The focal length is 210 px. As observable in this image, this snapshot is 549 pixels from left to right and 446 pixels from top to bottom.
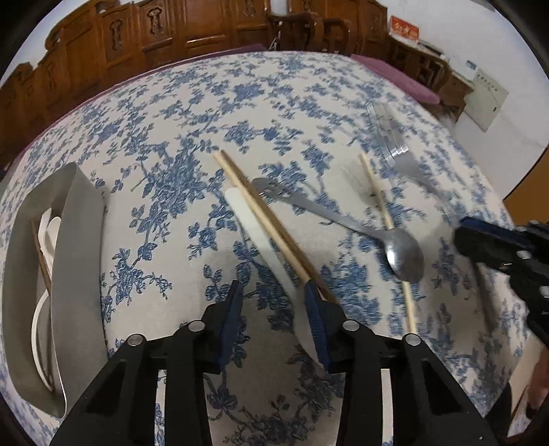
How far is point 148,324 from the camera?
116mm

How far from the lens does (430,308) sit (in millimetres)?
127

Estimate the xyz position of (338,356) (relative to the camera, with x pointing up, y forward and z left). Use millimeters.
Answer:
(-44, 65, -23)

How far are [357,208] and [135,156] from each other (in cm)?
23.9

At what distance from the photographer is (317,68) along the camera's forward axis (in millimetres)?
346

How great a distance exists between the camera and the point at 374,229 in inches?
6.20

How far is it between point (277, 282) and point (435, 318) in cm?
13.5

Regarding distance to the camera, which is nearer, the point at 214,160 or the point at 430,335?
the point at 430,335

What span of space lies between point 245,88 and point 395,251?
304mm

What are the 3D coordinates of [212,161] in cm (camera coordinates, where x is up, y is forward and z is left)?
(6.8, 18.7, 5.9)

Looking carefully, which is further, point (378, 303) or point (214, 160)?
point (214, 160)

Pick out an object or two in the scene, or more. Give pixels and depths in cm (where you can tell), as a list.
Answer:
- single chopstick [381, 206]: 16.8 cm
- steel spoon [401, 254]: 14.2 cm
- grey tray [79, 261]
- white plastic fork [254, 233]: 15.3 cm

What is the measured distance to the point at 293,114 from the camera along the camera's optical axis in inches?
9.17

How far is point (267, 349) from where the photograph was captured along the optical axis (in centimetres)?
11.6

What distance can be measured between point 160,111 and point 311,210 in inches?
10.51

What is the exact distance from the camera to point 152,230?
15.1 centimetres

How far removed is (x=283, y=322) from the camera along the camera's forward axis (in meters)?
0.12

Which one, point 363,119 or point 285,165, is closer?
point 285,165
